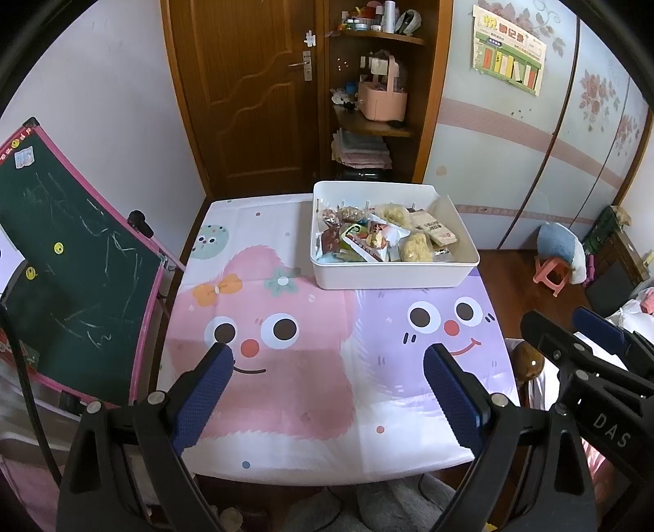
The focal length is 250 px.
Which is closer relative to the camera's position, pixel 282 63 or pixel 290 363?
pixel 290 363

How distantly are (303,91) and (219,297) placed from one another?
4.268 feet

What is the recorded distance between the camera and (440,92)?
650 millimetres

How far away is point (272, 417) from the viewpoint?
0.336 m

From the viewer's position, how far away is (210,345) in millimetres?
405

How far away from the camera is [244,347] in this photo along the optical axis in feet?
1.329

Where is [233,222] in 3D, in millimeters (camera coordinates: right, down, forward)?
(-231, -136, 592)

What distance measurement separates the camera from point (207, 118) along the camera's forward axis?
3.957ft

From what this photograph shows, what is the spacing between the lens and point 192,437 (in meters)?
0.068

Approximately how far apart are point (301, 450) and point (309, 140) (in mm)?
1590

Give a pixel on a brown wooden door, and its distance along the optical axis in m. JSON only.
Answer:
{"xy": [245, 90], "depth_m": 1.102}

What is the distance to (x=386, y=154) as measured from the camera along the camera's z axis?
3.875ft

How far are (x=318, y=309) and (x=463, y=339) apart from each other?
276 mm

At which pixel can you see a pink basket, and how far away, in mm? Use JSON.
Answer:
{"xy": [382, 104], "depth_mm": 849}

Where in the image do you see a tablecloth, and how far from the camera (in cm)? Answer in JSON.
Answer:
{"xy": [286, 389], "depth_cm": 36.4}

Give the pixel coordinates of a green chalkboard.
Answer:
(69, 262)

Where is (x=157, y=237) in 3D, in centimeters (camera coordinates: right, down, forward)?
(-86.3, -20.4, 107.4)

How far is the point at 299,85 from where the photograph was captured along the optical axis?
3.668 feet

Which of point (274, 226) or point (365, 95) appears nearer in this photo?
point (274, 226)

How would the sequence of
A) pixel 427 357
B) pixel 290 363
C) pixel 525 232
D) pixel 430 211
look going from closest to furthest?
pixel 427 357 → pixel 290 363 → pixel 430 211 → pixel 525 232

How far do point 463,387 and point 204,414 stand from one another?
100mm

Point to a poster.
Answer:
[509, 53]
